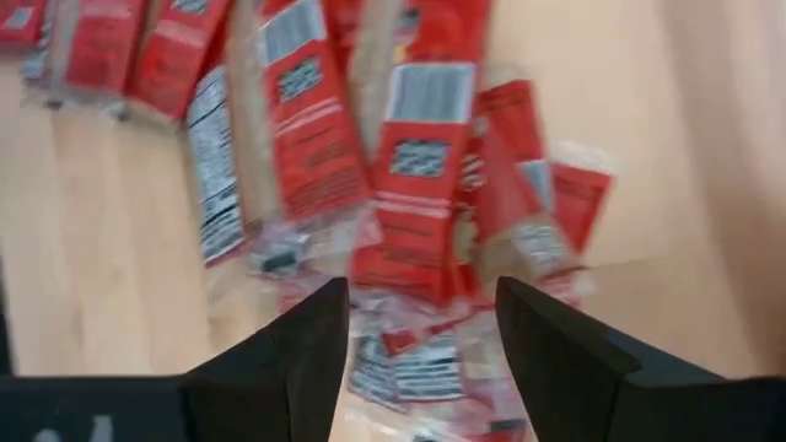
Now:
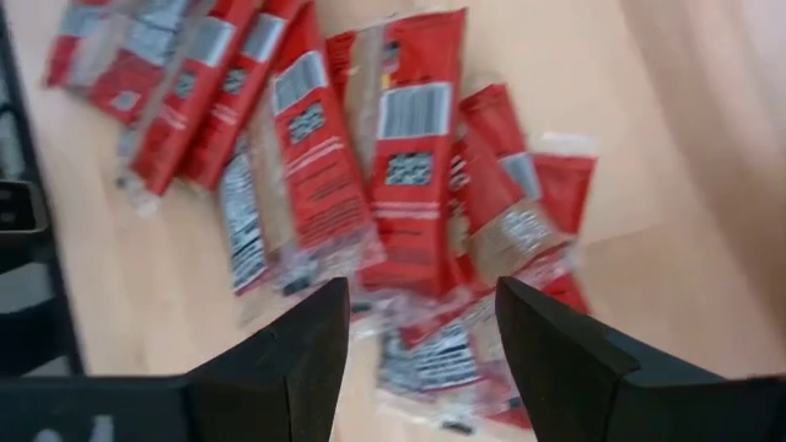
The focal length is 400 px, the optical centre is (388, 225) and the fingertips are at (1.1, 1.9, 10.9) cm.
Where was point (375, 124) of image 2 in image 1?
[383, 101]
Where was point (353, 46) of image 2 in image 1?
[363, 4]
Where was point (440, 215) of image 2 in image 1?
[448, 215]
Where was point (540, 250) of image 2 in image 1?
[550, 271]
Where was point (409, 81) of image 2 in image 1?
[427, 57]
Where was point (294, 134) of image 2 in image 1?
[283, 91]
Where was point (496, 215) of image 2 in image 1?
[508, 225]
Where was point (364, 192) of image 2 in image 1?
[364, 170]
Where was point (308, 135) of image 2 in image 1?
[301, 94]
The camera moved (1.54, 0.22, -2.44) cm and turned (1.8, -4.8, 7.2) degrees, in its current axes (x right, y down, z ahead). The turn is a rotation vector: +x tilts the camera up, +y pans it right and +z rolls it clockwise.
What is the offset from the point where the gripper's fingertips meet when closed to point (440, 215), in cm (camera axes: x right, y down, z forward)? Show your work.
In image 1: (448, 215)
Lens distortion: small
Corrected for the turn = (448, 215) rotated by (-1.8, 4.8, -7.2) degrees = (482, 218)
Shift in x = 482 - 440 = 42 px
Pixels from centre = 482 - 388 = 94 px
Depth = (focal length * move right - pixels from centre * move ahead) / shift = (400 * 1.54 - 94 * (-2.44)) / 42 = (616 - (-229.36)) / 42 = 845.36 / 42 = 20.1 cm
Right of the camera = (x - centre x) * depth / focal length = (440 - 388) * 20.1 / 400 = 2.6 cm
Down from the camera = (y - centre y) * depth / focal length = (215 - 225) * 20.1 / 400 = -0.5 cm
Offset = (right, down, depth) - fingertips = (2.6, -0.5, 20.1) - (1.1, 1.9, 10.9) = (1.5, -2.4, 9.2) cm
Would closing now pinch that exact spot? no
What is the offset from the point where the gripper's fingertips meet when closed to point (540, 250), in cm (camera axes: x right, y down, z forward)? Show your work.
In image 1: (550, 271)
Lens distortion: small
Corrected for the turn = (550, 271) rotated by (-1.8, 4.8, -7.2) degrees = (597, 262)
Shift in x = 597 - 540 = 57 px
Pixels from centre = 597 - 388 = 209 px
Depth = (focal length * move right - pixels from centre * move ahead) / shift = (400 * 1.54 - 209 * (-2.44)) / 57 = (616 - (-509.96)) / 57 = 1125.96 / 57 = 19.8 cm
Right of the camera = (x - centre x) * depth / focal length = (540 - 388) * 19.8 / 400 = 7.5 cm
Down from the camera = (y - centre y) * depth / focal length = (250 - 225) * 19.8 / 400 = 1.2 cm
Offset = (right, down, depth) - fingertips = (7.5, 1.2, 19.8) - (1.1, 1.9, 10.9) = (6.4, -0.7, 8.9) cm
Would closing now pinch that exact spot? no
